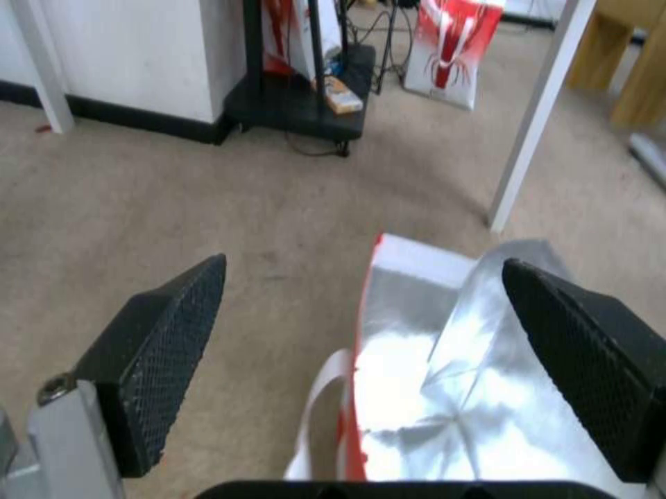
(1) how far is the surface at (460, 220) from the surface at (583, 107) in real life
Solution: 1.09m
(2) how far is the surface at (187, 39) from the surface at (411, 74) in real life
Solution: 0.86m
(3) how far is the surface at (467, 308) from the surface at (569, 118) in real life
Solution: 1.41m
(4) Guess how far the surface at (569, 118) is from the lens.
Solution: 1.37m
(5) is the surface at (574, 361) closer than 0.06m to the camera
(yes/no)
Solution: no
